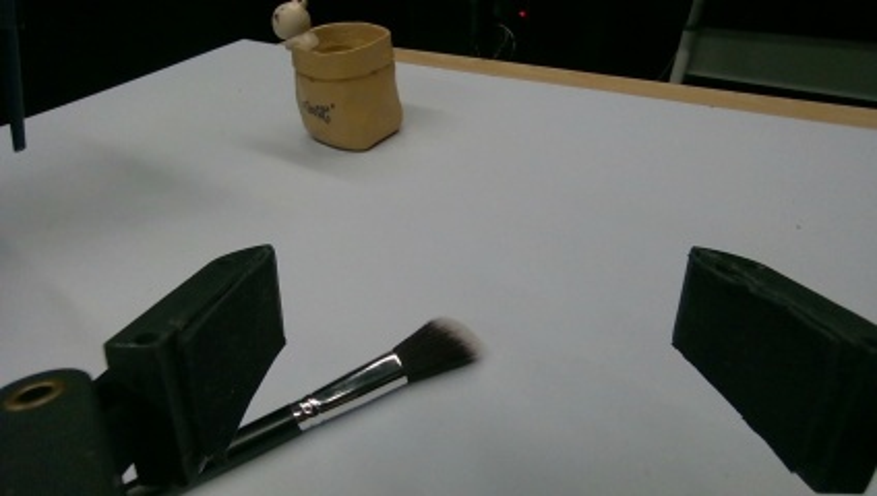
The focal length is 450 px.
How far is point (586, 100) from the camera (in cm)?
39.4
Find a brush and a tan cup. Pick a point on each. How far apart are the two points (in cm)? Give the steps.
Brush: pixel (439, 348), depth ≈ 19.3 cm
Tan cup: pixel (346, 69), depth ≈ 31.0 cm
Offset in the image plane ≈ 17.8 cm
Depth offset = 31.0 - 19.3 = 11.7 cm
Total distance = √(offset in the image plane² + depth offset²) = √(17.8² + 11.7²) = 21.3 cm
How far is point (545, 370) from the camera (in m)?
0.190
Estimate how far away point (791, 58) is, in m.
1.316
